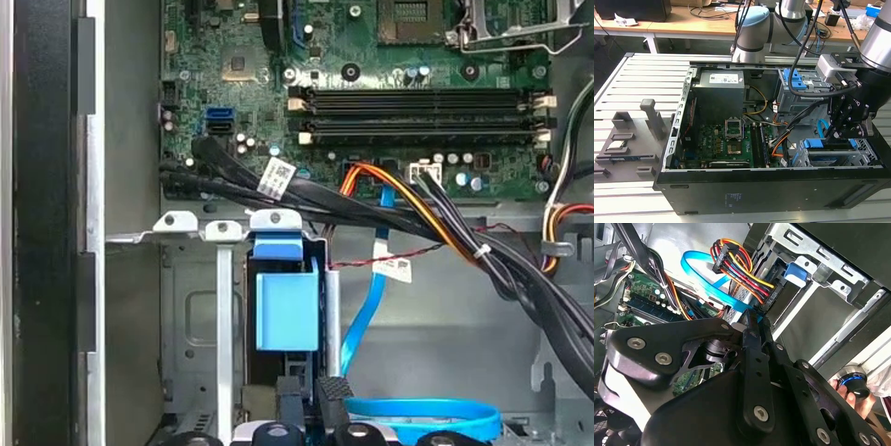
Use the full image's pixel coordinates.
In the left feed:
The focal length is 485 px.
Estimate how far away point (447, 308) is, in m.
0.321
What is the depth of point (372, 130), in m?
0.287
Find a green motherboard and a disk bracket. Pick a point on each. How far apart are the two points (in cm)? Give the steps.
Green motherboard: pixel (379, 36), depth ≈ 30.7 cm
Disk bracket: pixel (287, 307), depth ≈ 16.4 cm
Gap across the image ≈ 15.7 cm
Depth gap = 30.7 − 16.4 = 14.3 cm
Distance = √(gap across the image² + depth gap²) = √(15.7² + 14.3²) = 21.2 cm
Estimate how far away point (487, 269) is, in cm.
24.6
